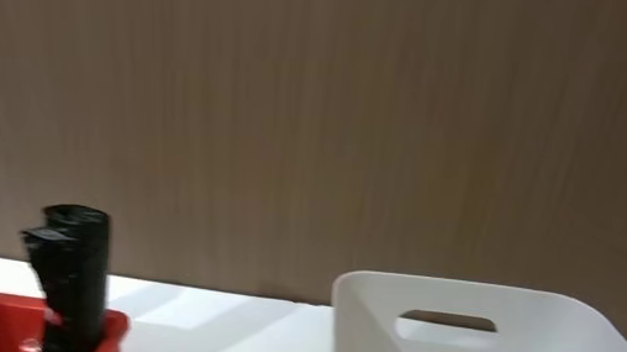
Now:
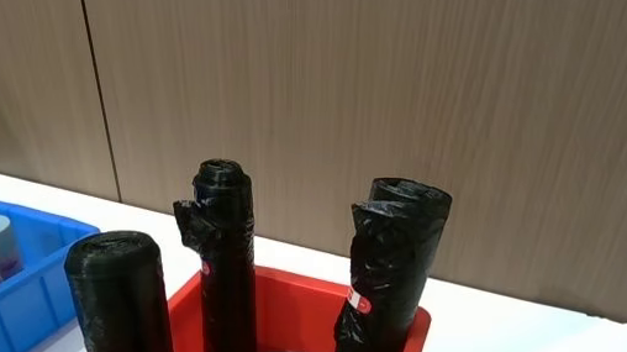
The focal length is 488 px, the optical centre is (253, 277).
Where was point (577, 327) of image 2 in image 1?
[283, 314]
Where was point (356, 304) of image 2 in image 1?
[49, 318]
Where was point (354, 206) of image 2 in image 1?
[25, 233]
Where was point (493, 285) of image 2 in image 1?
[223, 286]
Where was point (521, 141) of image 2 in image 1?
[216, 163]
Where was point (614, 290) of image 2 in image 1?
[307, 280]
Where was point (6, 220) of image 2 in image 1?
out of view
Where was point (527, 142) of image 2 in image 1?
[221, 164]
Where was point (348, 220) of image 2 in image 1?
hidden
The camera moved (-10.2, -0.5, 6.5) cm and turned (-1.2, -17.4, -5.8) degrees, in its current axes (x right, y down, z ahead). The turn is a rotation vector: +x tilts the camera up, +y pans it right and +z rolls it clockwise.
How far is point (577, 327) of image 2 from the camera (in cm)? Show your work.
In image 1: (283, 314)
Lens distortion: small
Without the rotation = (283, 314) rotated by (1.2, 17.4, 5.8) degrees = (435, 317)
Parallax in x = 435 - 577 = -142 px
Pixels from centre = 435 - 253 = 182 px
Depth = (focal length × move right - pixels from centre × move ahead) / parallax = (488 × (-10.2) - 182 × 6.5) / (-142) = (-4977.6 - 1183) / (-142) = -6160.6 / (-142) = 43.4 cm
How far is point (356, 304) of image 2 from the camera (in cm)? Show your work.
In image 1: (49, 318)
Lens distortion: small
Without the rotation = (49, 318) rotated by (1.2, 17.4, 5.8) degrees = (205, 293)
Parallax in x = 205 - 356 = -151 px
Pixels from centre = 205 - 253 = -48 px
Depth = (focal length × move right - pixels from centre × move ahead) / parallax = (488 × (-10.2) - (-48) × 6.5) / (-151) = (-4977.6 - (-312)) / (-151) = -4665.6 / (-151) = 30.9 cm
